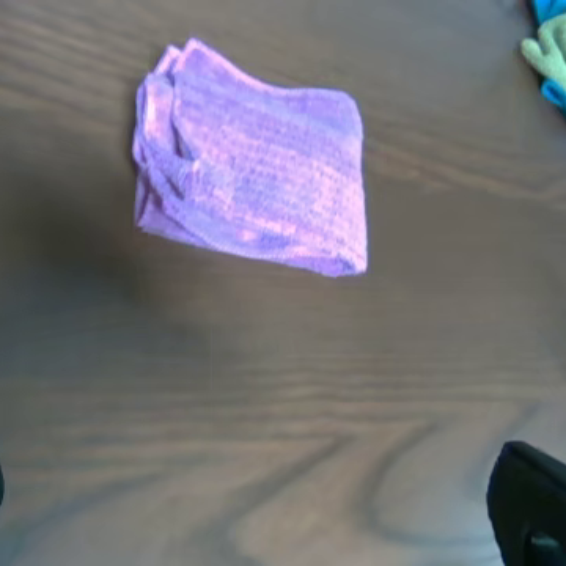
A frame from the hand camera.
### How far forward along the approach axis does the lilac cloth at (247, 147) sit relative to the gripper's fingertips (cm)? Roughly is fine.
21 cm.

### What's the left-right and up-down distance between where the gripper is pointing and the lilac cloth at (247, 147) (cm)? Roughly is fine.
Right by 0 cm, up by 2 cm.

